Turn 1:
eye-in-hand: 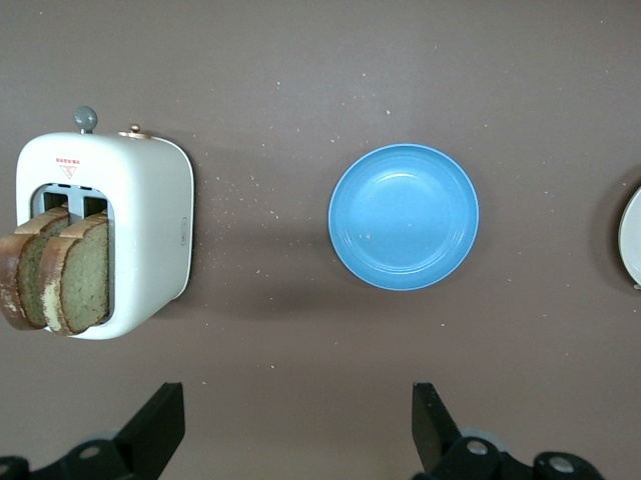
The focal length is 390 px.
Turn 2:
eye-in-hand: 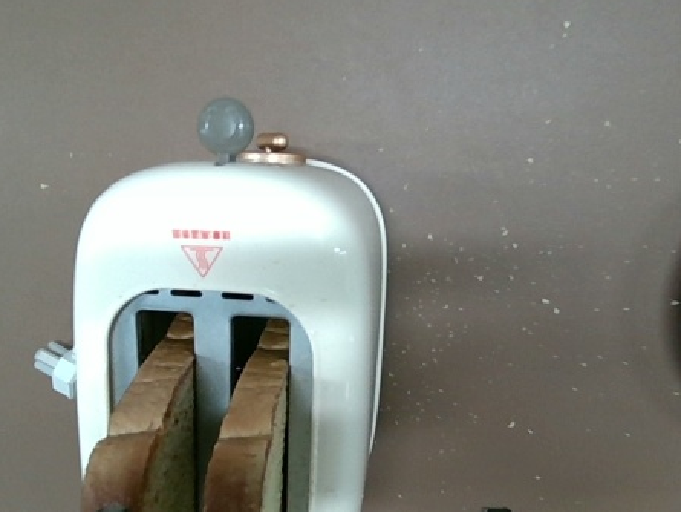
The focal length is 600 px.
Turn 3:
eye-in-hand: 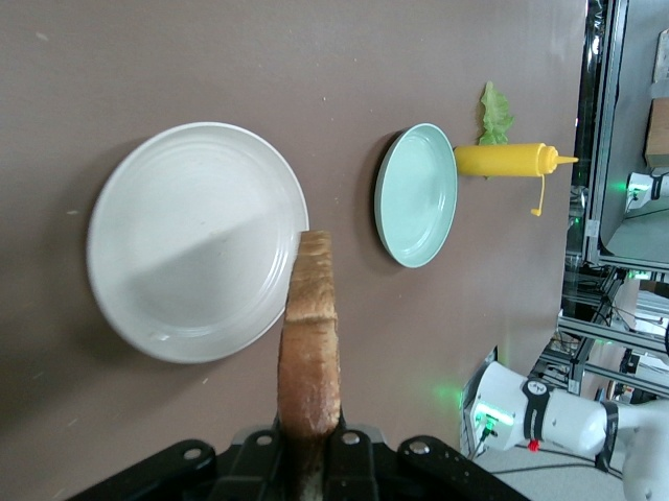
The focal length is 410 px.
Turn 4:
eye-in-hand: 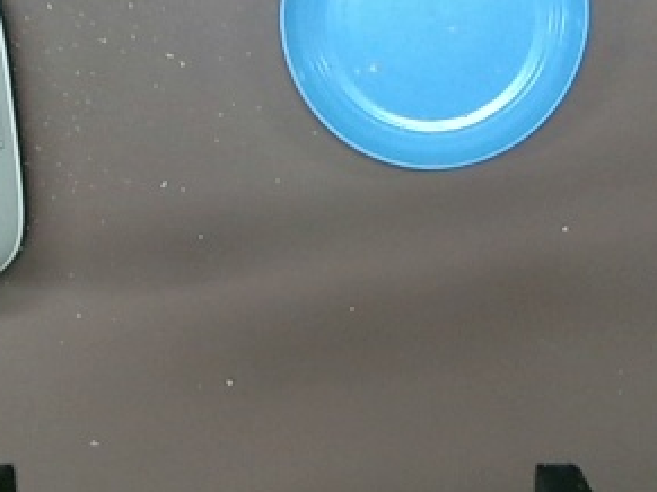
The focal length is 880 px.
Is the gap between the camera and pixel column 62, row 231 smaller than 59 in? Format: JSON {"result": true}
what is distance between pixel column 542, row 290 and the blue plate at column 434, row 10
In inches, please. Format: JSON {"result_in": 8.4}
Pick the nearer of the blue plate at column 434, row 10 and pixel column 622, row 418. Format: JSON {"result": "blue plate at column 434, row 10"}
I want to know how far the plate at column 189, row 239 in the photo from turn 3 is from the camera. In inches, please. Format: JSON {"result_in": 13.5}
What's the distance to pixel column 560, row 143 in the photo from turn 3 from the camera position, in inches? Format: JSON {"result_in": 46.8}
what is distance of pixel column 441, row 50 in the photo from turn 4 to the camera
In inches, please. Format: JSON {"result_in": 22.6}
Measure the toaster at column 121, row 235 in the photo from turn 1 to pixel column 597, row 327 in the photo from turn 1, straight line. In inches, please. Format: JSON {"result_in": 25.5}
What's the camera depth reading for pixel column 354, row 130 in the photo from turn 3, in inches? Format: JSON {"result_in": 19.4}
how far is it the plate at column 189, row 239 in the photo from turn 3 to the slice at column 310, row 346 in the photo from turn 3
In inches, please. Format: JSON {"result_in": 10.0}
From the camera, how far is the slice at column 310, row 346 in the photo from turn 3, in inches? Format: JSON {"result_in": 4.8}
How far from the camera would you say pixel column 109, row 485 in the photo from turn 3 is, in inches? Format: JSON {"result_in": 3.8}
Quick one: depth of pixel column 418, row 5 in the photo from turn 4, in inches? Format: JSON {"result_in": 22.3}
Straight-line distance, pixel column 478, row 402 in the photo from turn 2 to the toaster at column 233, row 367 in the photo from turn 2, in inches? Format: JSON {"result_in": 8.4}
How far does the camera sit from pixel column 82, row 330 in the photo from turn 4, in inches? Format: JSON {"result_in": 25.6}
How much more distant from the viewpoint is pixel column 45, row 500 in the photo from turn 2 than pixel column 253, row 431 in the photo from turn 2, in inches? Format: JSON {"result_in": 9.6}
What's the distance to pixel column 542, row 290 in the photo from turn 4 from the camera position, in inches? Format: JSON {"result_in": 24.8}
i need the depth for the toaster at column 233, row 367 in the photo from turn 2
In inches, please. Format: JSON {"result_in": 10.1}
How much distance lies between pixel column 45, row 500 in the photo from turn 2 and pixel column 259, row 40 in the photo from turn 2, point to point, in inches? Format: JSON {"result_in": 14.9}
